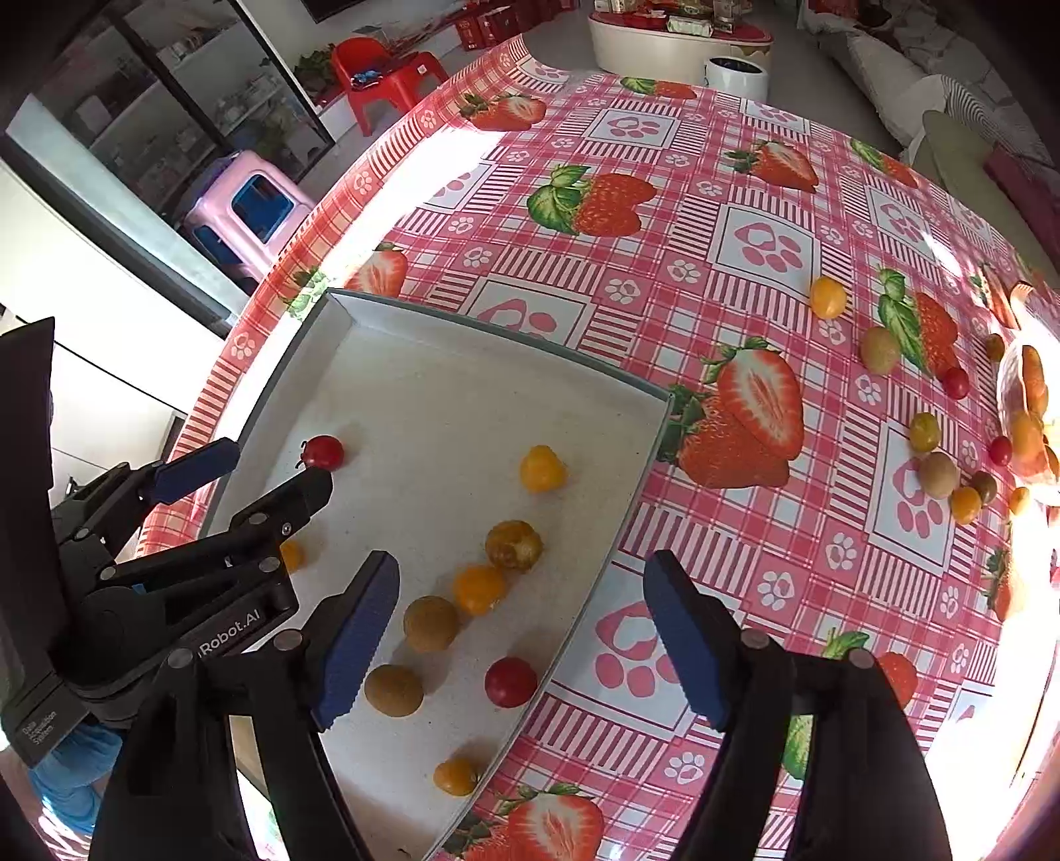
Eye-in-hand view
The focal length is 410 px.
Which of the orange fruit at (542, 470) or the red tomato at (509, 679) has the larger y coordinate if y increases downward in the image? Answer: the red tomato
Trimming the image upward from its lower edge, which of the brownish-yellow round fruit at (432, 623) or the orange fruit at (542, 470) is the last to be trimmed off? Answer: the orange fruit
